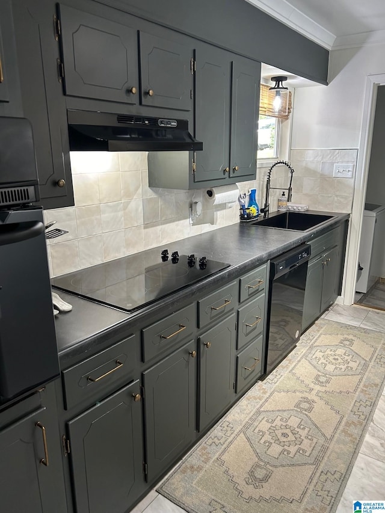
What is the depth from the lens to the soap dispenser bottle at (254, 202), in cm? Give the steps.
Opposite edges: (250, 189), (254, 215)
Actual size parallel to the image plane ≈ 23.7 cm
Size in pixels = sqrt((254 - 250)^2 + (215 - 189)^2) = 26 px
Focal length ≈ 380 px
Distance = focal length * actual size / size in pixels = 380 * 23.7 / 26 = 346.4 cm
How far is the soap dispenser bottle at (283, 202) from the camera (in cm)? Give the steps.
Opposite edges: (283, 191), (282, 211)
Actual size parallel to the image plane ≈ 20.0 cm
Size in pixels = sqrt((283 - 282)^2 + (211 - 191)^2) = 20 px
Distance = focal length * actual size / size in pixels = 380 * 20.0 / 20 = 380.0 cm
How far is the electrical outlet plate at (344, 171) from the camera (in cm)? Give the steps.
Opposite edges: (333, 170), (353, 170)
Actual size parallel to the image plane ≈ 19.8 cm
Size in pixels = 353 - 333 = 20 px
Distance = focal length * actual size / size in pixels = 380 * 19.8 / 20 = 376.2 cm
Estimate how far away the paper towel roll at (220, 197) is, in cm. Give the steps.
Opposite edges: (206, 198), (239, 192)
Actual size parallel to the image plane ≈ 24.9 cm
Size in pixels = sqrt((239 - 206)^2 + (198 - 192)^2) = 34 px
Distance = focal length * actual size / size in pixels = 380 * 24.9 / 34 = 278.3 cm
